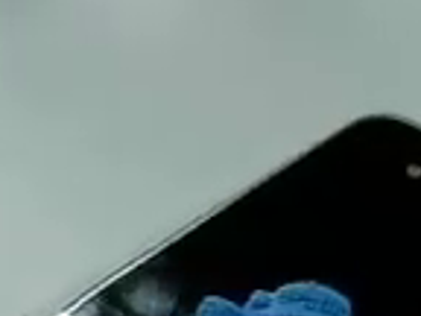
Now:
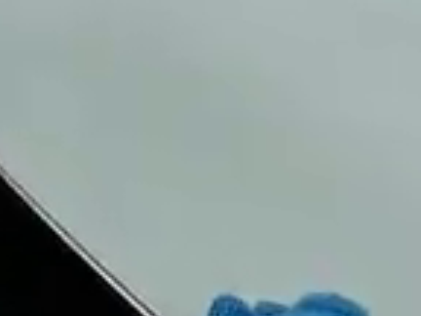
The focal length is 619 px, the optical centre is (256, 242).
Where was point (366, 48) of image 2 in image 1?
out of view
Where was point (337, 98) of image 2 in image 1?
out of view
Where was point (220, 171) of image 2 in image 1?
out of view
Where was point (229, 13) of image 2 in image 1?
out of view
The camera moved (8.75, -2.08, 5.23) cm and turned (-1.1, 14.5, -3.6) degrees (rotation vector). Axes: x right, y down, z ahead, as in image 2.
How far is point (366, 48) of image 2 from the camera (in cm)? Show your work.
In image 1: out of view, so can't triangulate
Depth: about 29.1 cm
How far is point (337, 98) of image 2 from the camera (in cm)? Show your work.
In image 1: out of view, so can't triangulate
Depth: about 25.3 cm
